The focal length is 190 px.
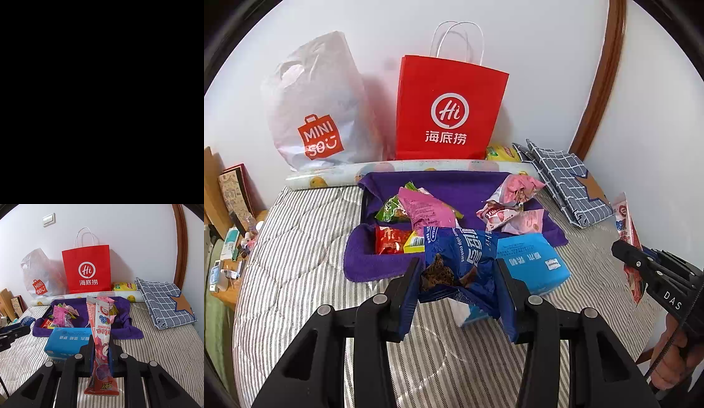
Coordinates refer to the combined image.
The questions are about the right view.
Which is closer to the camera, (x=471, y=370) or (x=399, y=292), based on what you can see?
(x=399, y=292)

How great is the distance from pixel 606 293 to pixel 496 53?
622 mm

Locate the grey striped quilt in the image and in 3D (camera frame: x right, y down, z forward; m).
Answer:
[298,251], at (-0.252, 0.059, 0.222)

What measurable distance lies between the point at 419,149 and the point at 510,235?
278 mm

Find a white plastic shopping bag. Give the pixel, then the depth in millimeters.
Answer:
(313, 104), 233 millimeters

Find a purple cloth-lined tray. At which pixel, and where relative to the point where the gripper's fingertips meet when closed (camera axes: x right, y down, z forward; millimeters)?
[379,267], offset (-97, 31, 87)

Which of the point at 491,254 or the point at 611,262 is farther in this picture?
the point at 611,262

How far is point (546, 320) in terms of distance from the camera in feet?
0.20

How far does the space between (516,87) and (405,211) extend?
48.6 cm

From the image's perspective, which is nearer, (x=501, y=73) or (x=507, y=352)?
(x=507, y=352)

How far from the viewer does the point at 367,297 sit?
20.7 centimetres

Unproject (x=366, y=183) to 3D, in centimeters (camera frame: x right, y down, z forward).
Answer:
(-16.7, -5.5, 32.2)

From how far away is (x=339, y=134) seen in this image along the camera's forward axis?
0.994ft

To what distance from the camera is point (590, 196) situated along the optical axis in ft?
1.59

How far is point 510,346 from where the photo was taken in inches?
7.42

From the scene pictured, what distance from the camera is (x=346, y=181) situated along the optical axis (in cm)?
34.6

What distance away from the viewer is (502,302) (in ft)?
0.28

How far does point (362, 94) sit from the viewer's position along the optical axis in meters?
0.30

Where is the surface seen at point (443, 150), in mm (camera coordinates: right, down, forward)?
(-35, -150, 440)

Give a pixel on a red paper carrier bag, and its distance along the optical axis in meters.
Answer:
[451, 109], 0.378 meters

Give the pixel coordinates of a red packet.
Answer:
(390, 240)

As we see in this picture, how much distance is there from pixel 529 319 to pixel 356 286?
0.22 metres

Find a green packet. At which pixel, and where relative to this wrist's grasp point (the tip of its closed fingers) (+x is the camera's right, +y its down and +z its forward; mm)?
(390, 211), offset (-107, -40, 162)
